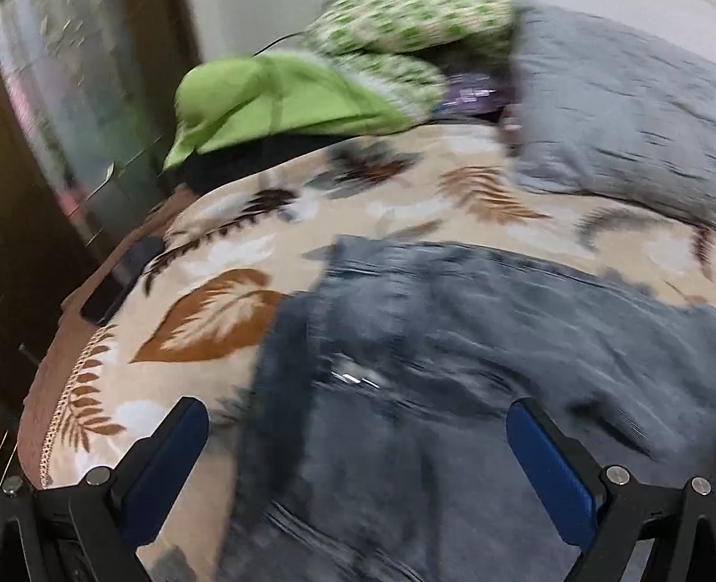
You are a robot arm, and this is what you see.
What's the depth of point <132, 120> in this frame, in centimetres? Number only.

69.1

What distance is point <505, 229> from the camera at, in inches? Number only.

15.6

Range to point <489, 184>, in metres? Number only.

0.458

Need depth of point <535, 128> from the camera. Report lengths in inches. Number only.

17.2

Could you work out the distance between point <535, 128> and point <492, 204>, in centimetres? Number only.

15.8

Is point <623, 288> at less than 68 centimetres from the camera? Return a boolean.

True

